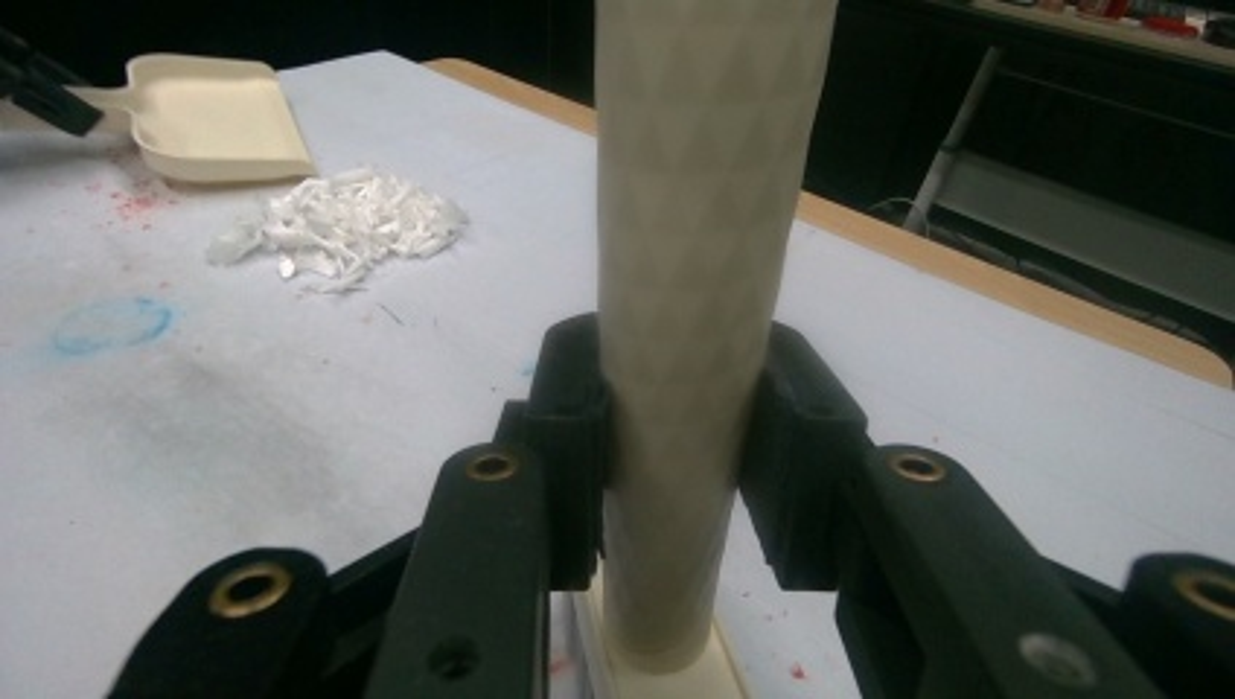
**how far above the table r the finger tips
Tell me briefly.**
I'd estimate 141 millimetres.

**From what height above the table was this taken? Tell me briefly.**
It's 218 millimetres up.

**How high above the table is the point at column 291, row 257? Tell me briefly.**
It's 0 millimetres up.

